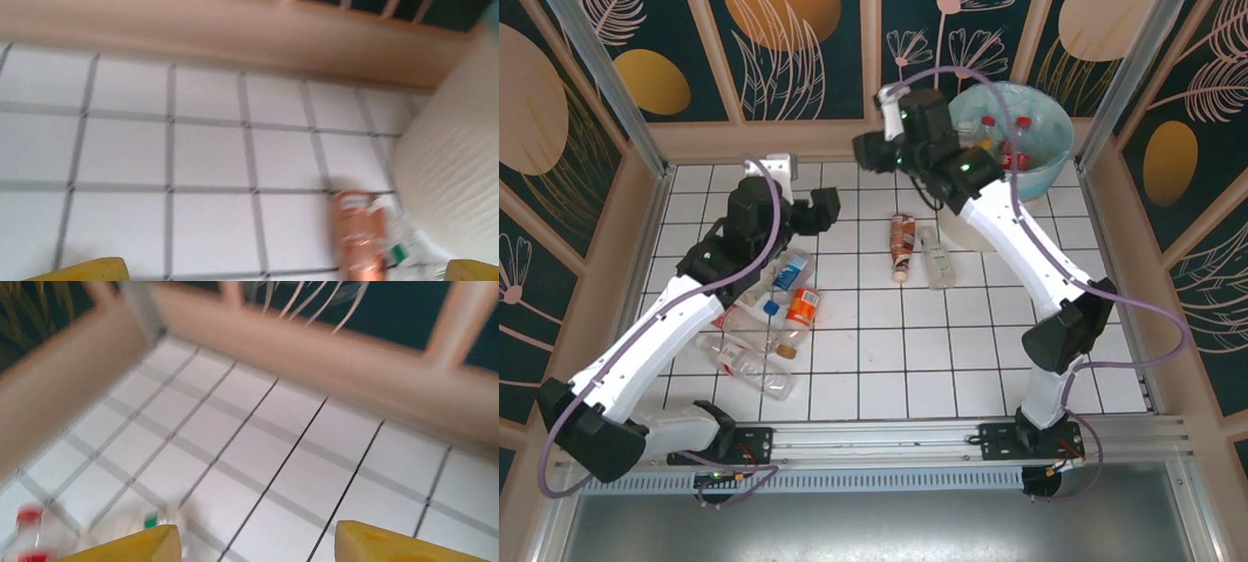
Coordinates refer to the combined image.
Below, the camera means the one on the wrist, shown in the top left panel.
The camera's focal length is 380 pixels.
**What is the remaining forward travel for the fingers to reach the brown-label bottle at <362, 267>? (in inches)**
8.8 in ahead.

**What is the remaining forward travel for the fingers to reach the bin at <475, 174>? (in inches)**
11.7 in ahead.

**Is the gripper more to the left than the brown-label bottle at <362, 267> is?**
yes

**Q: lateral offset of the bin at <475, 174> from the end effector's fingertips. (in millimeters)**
My estimate is 216 mm to the right.

